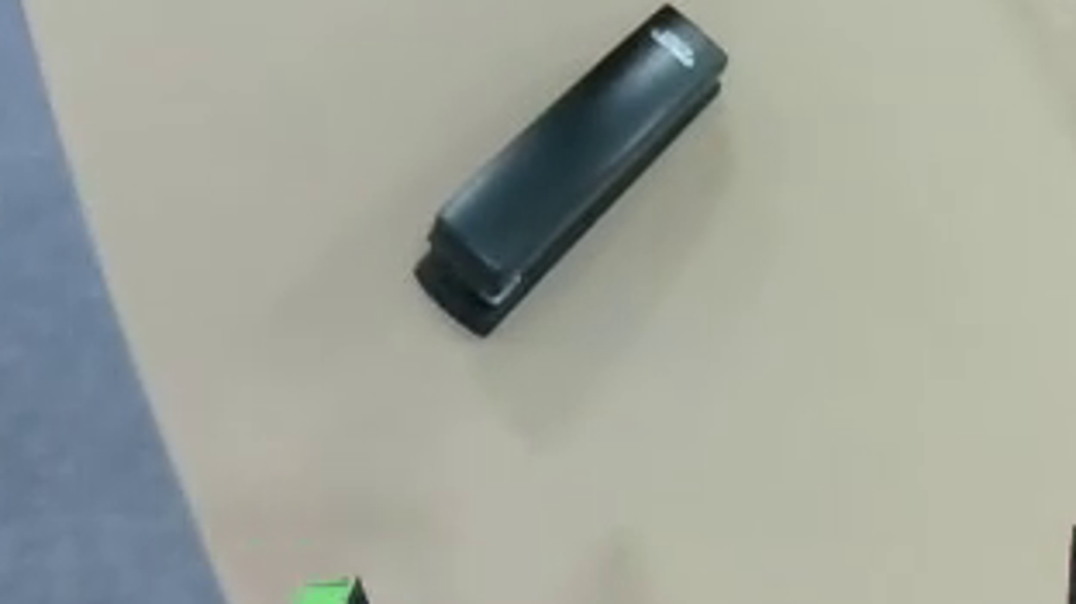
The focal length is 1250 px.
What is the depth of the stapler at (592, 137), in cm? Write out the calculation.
True size ≈ 12.1 cm
Opposite edges: (435, 302), (699, 25)
Apparent size = sqrt((699 - 435)^2 + (302 - 25)^2) = 383 px
Distance from the camera = focal length * true size / apparent size = 1250 * 12.1 / 383 = 39.5 cm
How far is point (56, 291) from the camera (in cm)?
128.8
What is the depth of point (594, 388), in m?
0.404
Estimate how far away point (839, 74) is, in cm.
44.0
